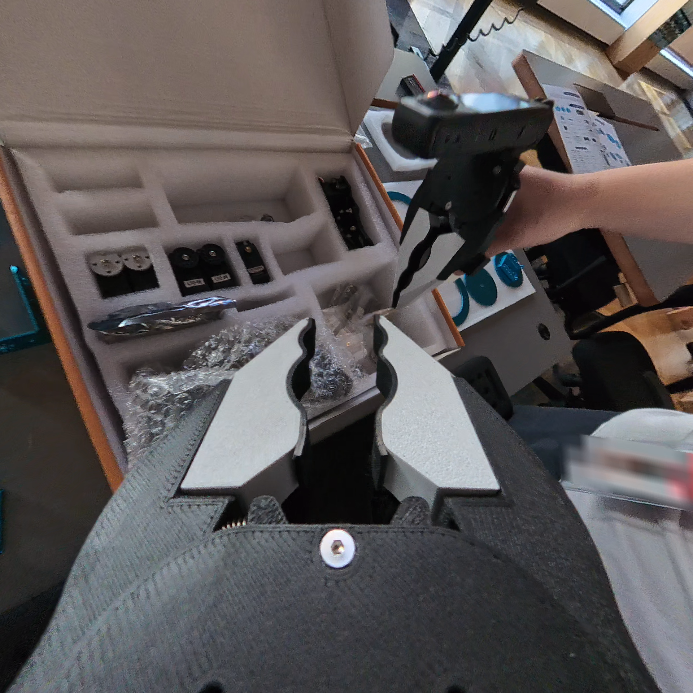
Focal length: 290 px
**I'd like the distance from the camera to the white foam insert located at 300,232.**
30.8 centimetres

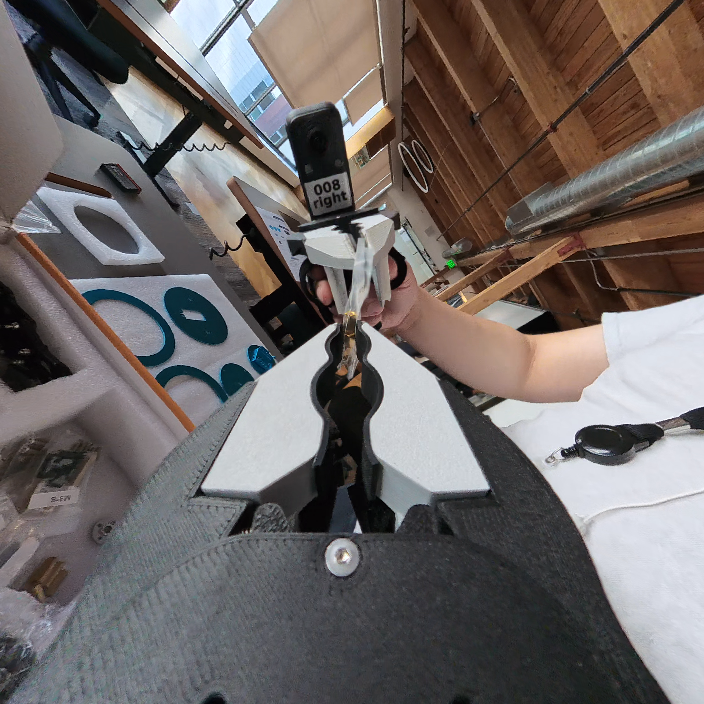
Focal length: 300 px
**I'd like the distance from the camera to pixel 659,278.**
327.9 centimetres

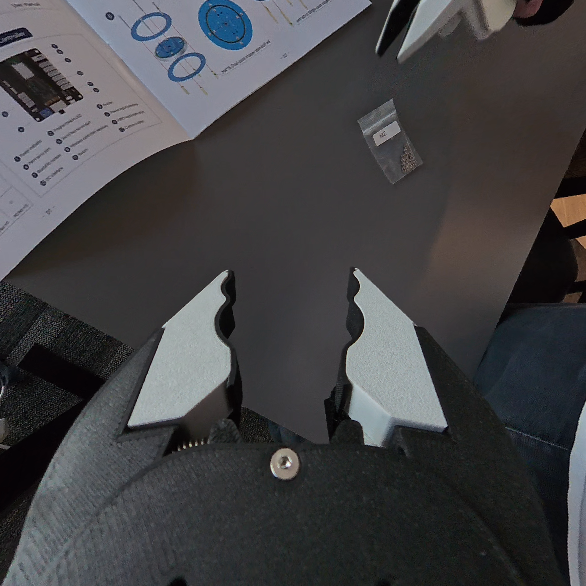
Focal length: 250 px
**I'd like the distance from the camera to pixel 9,77.**
14.0 centimetres

